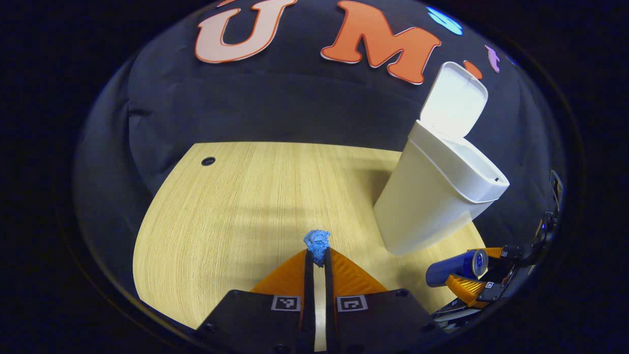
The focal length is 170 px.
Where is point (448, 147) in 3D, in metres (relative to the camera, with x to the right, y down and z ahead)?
(0.192, -0.050, 0.169)

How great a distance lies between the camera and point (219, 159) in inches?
17.98

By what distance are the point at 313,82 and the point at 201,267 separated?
59.8cm

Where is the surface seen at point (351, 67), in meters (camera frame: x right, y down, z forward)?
(0.111, -0.384, 0.381)

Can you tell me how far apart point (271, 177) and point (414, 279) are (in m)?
0.454

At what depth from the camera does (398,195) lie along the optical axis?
11.34 inches

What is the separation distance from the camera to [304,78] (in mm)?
403

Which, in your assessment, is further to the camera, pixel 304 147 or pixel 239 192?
pixel 304 147

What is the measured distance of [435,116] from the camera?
236 mm

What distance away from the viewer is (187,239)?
0.767 ft

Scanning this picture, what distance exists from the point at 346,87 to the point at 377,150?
1.085ft

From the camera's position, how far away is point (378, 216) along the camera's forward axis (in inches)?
13.62

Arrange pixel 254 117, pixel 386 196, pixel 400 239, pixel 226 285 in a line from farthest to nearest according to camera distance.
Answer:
pixel 254 117
pixel 386 196
pixel 400 239
pixel 226 285

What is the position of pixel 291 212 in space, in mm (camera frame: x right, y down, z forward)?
(-52, 88, 345)

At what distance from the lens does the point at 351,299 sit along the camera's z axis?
0.206 ft

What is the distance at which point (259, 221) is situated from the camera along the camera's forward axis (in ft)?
1.021

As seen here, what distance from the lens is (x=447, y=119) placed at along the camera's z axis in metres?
0.239

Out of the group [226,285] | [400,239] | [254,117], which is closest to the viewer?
[226,285]

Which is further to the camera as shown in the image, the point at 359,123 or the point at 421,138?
the point at 359,123

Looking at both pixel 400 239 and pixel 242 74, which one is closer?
pixel 400 239

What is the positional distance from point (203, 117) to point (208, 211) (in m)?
0.379

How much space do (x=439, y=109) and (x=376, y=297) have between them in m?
0.360

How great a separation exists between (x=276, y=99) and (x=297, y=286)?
524 mm
